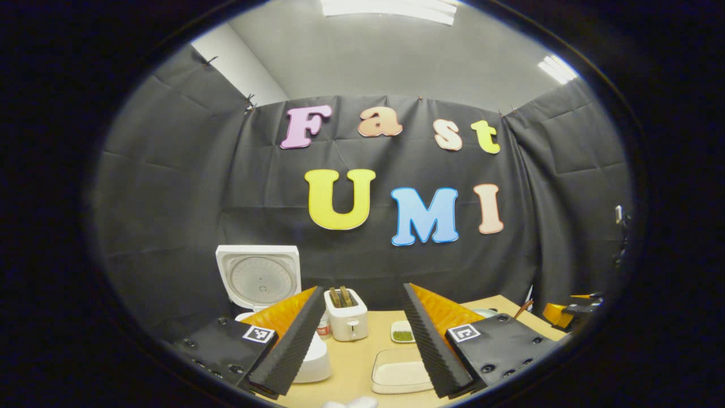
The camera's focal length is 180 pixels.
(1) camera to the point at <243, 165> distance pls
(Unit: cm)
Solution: The point at <243, 165> sits about 90.8 cm away.
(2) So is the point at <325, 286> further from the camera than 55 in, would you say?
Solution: No
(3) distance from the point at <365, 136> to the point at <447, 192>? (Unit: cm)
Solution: roughly 56.7 cm
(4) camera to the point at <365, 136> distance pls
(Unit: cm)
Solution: That's 94.7 cm.
